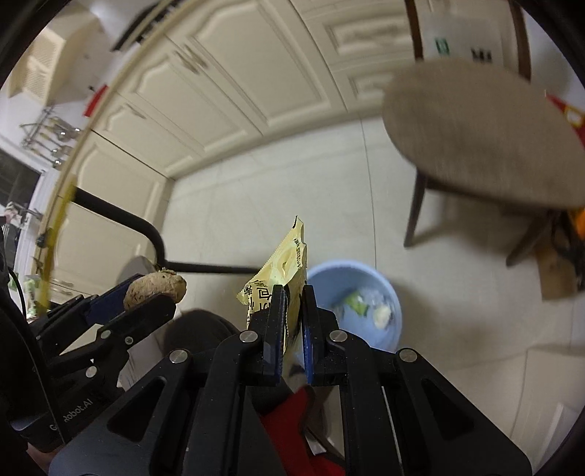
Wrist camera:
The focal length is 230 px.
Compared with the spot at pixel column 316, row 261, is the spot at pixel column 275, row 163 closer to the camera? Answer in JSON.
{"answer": false}
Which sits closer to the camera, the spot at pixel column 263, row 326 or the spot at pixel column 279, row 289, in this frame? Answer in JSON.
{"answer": "spot at pixel column 263, row 326"}
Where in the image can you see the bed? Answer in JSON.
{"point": null}
